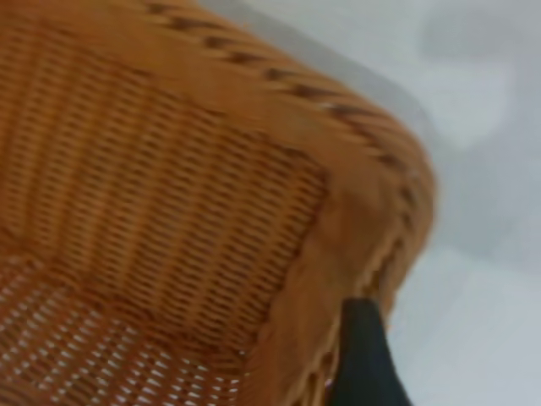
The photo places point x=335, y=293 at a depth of 202 millimeters.
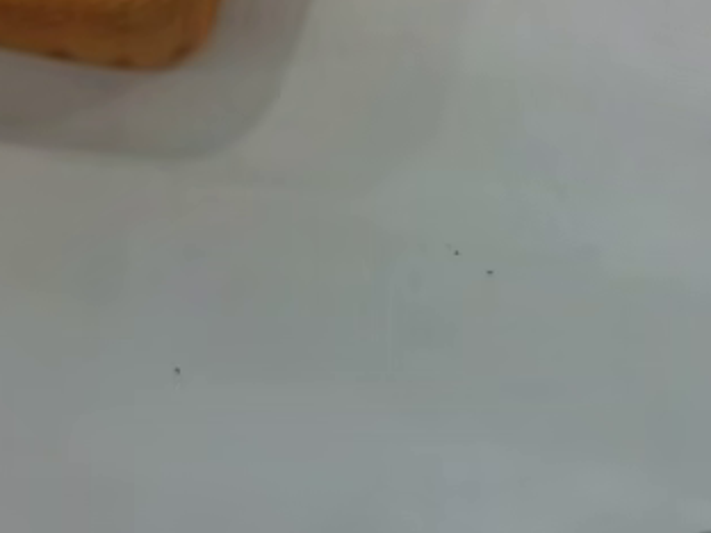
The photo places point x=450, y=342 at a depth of 457 millimeters.
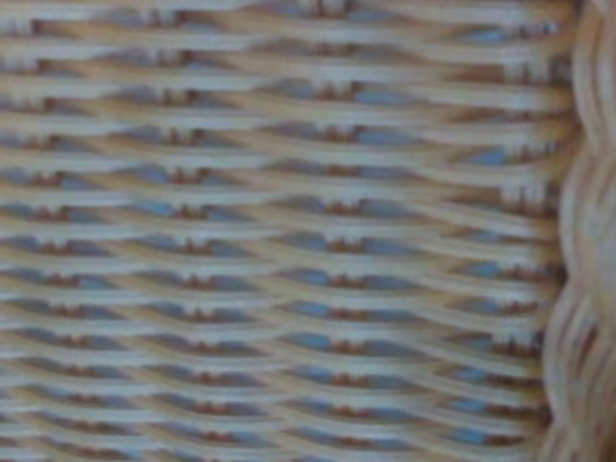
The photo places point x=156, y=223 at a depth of 164 millimeters.
